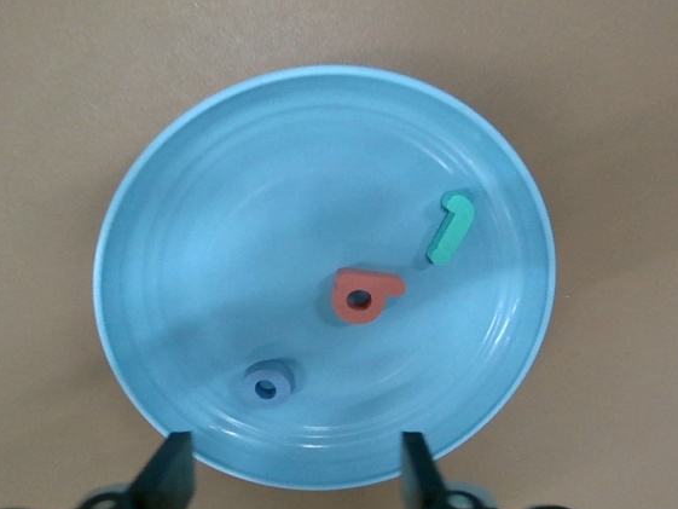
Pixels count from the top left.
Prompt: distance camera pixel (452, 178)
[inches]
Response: roughly 8.1 inches

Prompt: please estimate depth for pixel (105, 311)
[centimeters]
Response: roughly 19.0 centimeters

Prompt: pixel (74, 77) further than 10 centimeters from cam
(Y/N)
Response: Y

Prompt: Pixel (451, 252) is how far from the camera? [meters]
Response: roughly 0.213 meters

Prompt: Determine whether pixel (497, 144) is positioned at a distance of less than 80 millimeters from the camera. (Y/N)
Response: N

